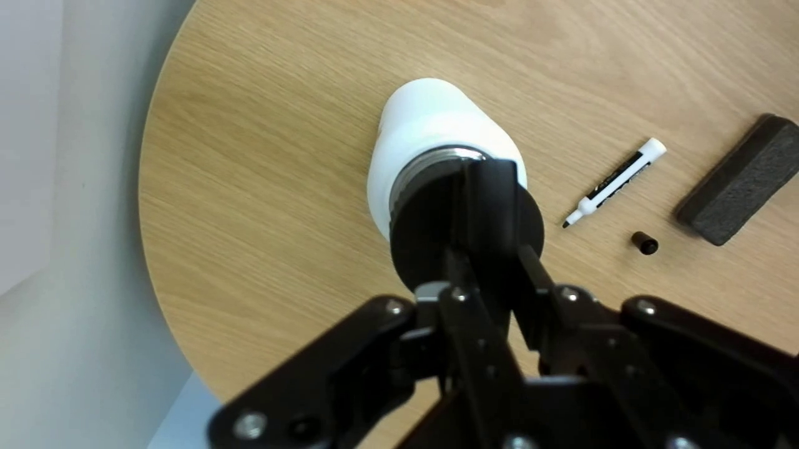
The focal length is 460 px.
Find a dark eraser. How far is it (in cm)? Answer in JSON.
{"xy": [740, 181], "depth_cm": 43.2}
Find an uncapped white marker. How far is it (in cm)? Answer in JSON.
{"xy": [615, 183], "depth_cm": 44.7}
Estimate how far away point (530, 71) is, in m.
0.417
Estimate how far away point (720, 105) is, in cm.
43.2
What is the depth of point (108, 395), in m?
0.567
